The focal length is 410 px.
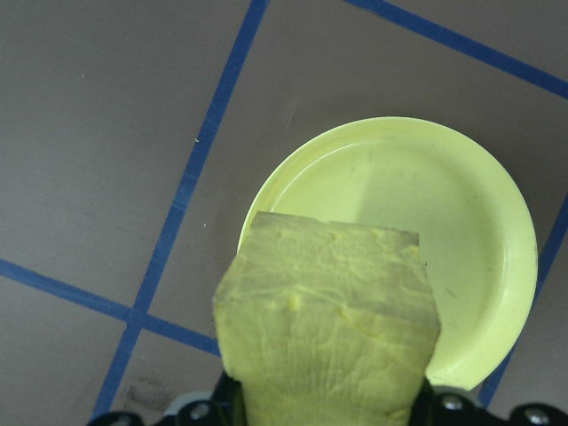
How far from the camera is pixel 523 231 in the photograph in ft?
0.844

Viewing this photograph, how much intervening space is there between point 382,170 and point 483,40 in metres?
0.104

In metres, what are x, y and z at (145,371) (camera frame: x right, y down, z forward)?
(-0.093, 0.104, 0.269)

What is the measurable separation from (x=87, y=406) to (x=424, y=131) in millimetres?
280

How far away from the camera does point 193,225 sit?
0.263 metres

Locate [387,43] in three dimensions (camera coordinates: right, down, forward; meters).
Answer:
(0.063, -0.106, 0.257)

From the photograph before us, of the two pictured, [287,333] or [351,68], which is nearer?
[287,333]

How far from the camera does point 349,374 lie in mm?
117

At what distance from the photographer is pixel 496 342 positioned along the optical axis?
26.0 centimetres

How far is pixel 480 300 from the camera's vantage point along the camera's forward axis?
0.269 m

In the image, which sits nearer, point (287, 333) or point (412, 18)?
point (287, 333)

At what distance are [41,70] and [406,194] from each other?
0.240m

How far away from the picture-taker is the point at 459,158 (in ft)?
0.834

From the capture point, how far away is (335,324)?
4.49 inches

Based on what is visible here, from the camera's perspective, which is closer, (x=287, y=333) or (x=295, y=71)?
(x=287, y=333)

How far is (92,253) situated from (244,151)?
117 millimetres

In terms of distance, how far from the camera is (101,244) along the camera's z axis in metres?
0.262

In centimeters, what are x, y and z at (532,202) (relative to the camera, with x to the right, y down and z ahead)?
(16.0, -0.6, 26.9)

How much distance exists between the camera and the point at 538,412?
0.343 feet

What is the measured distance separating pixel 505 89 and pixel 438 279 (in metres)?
0.129

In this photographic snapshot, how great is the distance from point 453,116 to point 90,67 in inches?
9.04
